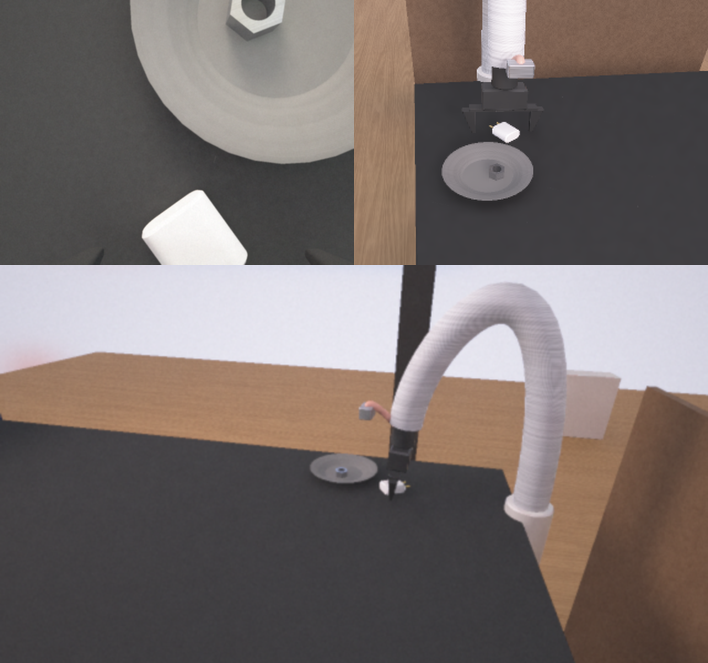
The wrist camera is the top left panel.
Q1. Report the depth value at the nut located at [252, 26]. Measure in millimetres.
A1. 141

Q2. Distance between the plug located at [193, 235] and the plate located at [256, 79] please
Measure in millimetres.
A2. 87

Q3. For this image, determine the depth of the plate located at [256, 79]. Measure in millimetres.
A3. 155

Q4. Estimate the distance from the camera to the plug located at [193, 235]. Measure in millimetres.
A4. 139

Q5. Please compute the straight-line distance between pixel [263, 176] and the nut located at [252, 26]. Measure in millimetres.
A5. 80

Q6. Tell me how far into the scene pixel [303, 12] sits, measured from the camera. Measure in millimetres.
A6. 155

